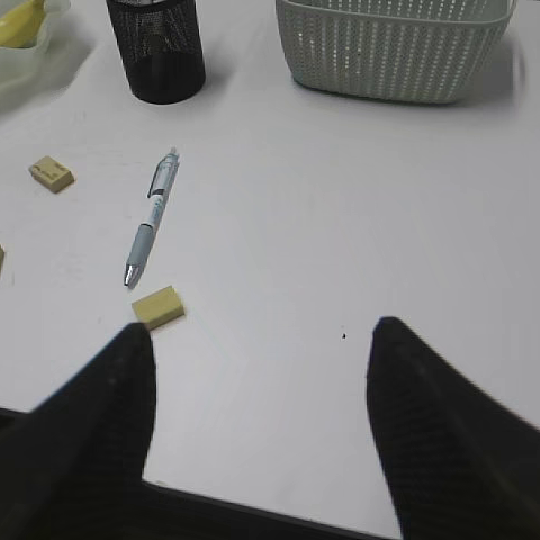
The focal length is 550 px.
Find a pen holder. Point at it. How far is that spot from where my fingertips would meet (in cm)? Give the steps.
Where the fingertips would meet: pixel (263, 365), depth ≈ 12.1 cm
Pen holder: pixel (158, 33), depth ≈ 46.1 cm
Forward = object depth - fingertip depth = 46.1 - 12.1 = 34.0 cm
Right of the fingertips ≈ -9.1 cm
Down from the fingertips ≈ -20.5 cm
Straight-line distance = sqrt(forward^2 + right^2 + down^2) = sqrt(34.0^2 + (-9.1)^2 + (-20.5)^2) = 40.7 cm
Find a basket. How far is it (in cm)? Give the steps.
Pixel: (420, 51)
Edges: (285, 51), (488, 51)
Apparent span = 488 - 285 = 203 px
Actual span ≈ 16.7 cm
Depth = focal length * actual span / apparent span = 550 * 16.7 / 203 = 45.2 cm
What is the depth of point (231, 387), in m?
0.339
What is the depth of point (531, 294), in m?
0.367
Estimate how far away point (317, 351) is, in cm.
35.0
